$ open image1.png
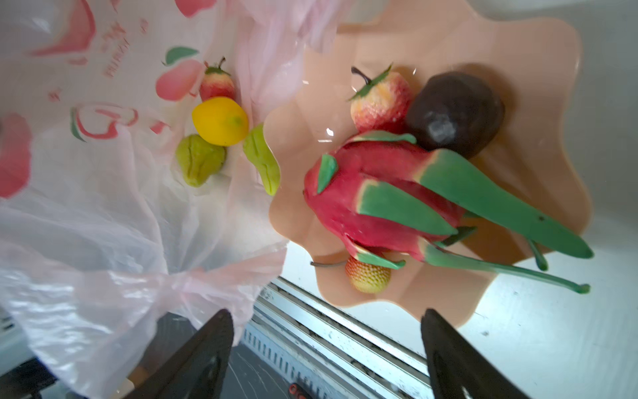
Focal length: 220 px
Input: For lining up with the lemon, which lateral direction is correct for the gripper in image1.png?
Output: left
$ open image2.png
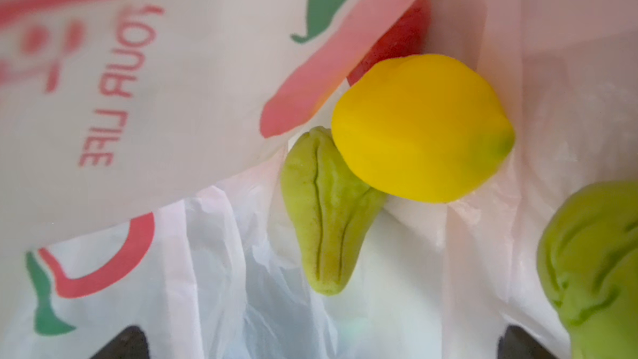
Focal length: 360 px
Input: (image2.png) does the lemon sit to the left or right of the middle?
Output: right
